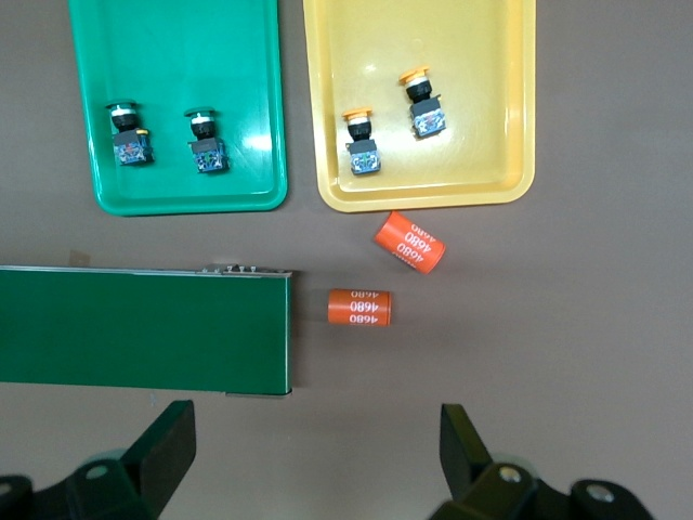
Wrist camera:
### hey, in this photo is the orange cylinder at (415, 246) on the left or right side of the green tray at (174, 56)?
right

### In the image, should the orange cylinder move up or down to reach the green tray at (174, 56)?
up

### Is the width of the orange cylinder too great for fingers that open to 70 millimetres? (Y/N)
N

